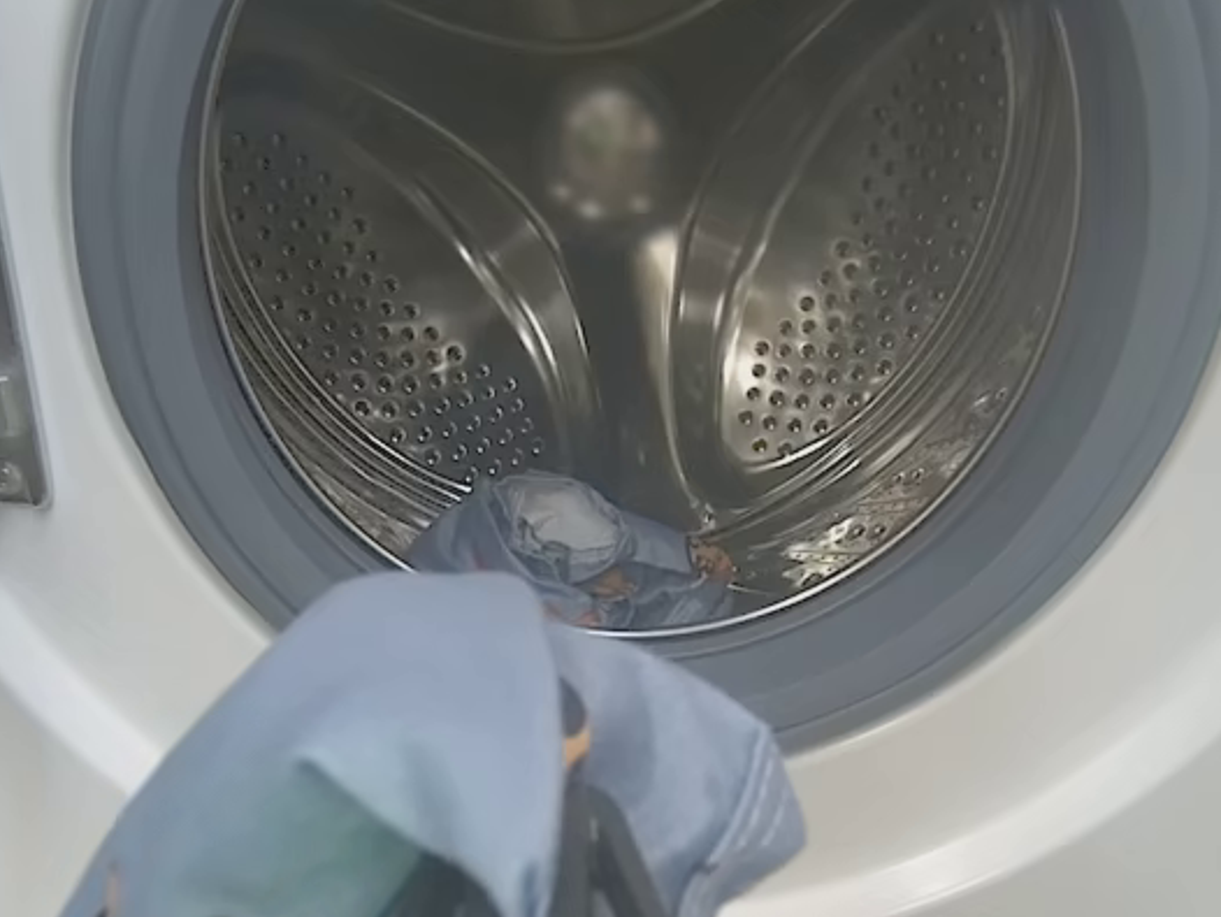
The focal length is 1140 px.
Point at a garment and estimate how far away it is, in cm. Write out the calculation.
Location: (618, 567)
Endpoints: (453, 508), (730, 609)
Span in pixels = √((730 - 453)² + (609 - 508)²) = 295 px
Actual span ≈ 10.7 cm
Depth = focal length · actual span / span in pixels = 1140 · 10.7 / 295 = 41.3 cm
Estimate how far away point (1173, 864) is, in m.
0.40
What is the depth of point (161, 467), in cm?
33.0
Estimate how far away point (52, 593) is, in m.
0.35
